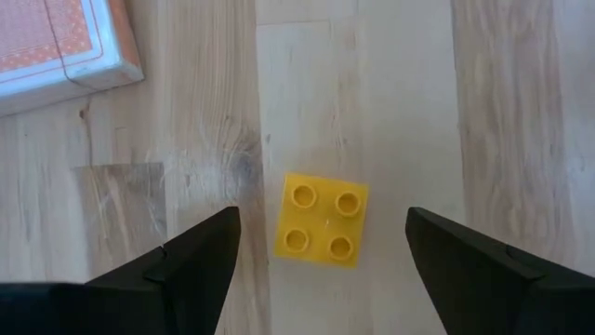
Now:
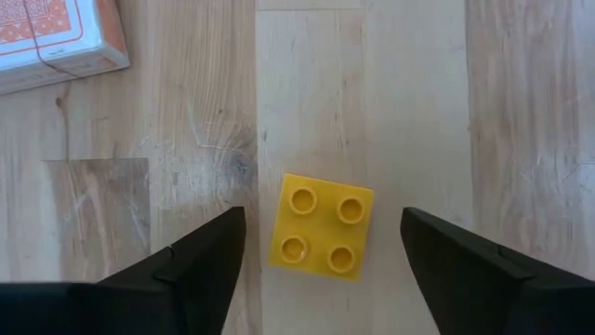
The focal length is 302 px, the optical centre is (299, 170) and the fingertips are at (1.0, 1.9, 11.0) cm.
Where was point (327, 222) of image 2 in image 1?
[326, 215]
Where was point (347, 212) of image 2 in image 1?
[344, 205]
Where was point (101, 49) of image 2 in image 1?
[119, 66]
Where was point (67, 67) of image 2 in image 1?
[89, 82]
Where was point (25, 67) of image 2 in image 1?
[53, 84]
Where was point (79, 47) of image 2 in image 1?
[100, 65]
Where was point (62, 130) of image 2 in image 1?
[86, 139]
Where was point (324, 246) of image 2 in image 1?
[324, 237]
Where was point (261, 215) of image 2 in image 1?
[267, 210]
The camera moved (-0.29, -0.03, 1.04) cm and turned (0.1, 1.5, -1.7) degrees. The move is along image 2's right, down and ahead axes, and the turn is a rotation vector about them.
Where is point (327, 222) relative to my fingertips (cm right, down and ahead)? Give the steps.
In image 1: (326, 215)
Lens distortion: small
Corrected for the turn = (326, 215) rotated by (-0.1, -1.5, 1.7) degrees = (317, 216)
Shift in x = 317 - 327 = -10 px
Pixels from centre = 317 - 299 = 18 px
Depth = (focal length * move right - pixels from centre * move ahead) / shift = (302 * (-0.29) - 18 * 1.04) / (-10) = (-87.58 - 18.72) / (-10) = -106.3 / (-10) = 10.6 cm
Right of the camera = (x - centre x) * depth / focal length = (327 - 299) * 10.6 / 302 = 1.0 cm
Down from the camera = (y - centre y) * depth / focal length = (222 - 170) * 10.6 / 302 = 1.8 cm
Offset = (right, down, depth) - fingertips = (1.0, 1.8, 10.6) - (1.0, 1.9, 11.0) = (0.0, -0.1, -0.4) cm
Is that point where the fingertips would close? yes
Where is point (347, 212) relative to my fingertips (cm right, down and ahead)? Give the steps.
In image 1: (344, 205)
Lens distortion: small
Corrected for the turn = (344, 205) rotated by (-0.1, -1.5, 1.7) degrees = (335, 207)
Shift in x = 335 - 347 = -12 px
Pixels from centre = 335 - 299 = 36 px
Depth = (focal length * move right - pixels from centre * move ahead) / shift = (302 * (-0.29) - 36 * 1.04) / (-12) = (-87.58 - 37.44) / (-12) = -125.02 / (-12) = 10.4 cm
Right of the camera = (x - centre x) * depth / focal length = (347 - 299) * 10.4 / 302 = 1.7 cm
Down from the camera = (y - centre y) * depth / focal length = (212 - 170) * 10.4 / 302 = 1.4 cm
Offset = (right, down, depth) - fingertips = (1.7, 1.4, 10.4) - (1.0, 1.9, 11.0) = (0.7, -0.5, -0.6) cm
Is that point where the fingertips would close? yes
